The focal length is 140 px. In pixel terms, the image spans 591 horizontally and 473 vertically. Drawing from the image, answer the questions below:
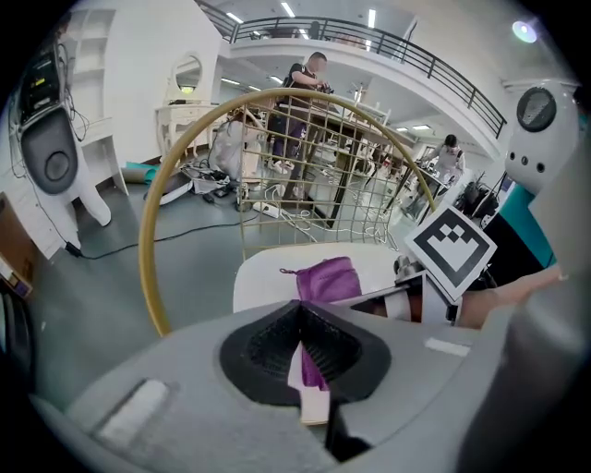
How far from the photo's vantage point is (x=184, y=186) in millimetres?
886

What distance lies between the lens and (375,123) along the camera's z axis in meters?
0.242

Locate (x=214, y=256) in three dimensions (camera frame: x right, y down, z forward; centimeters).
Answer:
(-44.8, 12.5, 69.3)

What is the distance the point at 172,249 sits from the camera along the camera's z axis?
634mm

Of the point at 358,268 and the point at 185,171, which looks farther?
the point at 185,171

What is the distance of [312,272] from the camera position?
17.7 cm

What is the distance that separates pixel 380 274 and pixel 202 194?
1.340 metres

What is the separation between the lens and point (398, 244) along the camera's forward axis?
1248mm

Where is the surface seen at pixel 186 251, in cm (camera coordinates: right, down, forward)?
(-61.6, 10.2, 65.6)

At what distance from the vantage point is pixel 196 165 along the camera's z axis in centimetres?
122.6

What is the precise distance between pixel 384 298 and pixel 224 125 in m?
1.579

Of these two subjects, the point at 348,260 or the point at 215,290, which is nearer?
the point at 348,260

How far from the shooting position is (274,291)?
0.194 metres

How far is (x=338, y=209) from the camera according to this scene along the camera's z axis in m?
1.003

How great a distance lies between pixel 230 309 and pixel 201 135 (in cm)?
259.6

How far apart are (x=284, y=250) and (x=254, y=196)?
1.066m

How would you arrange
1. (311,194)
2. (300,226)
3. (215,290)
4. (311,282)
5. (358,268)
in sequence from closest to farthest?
(311,282), (358,268), (215,290), (300,226), (311,194)

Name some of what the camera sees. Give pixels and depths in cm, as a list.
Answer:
- cloth (331, 277): 16.6 cm
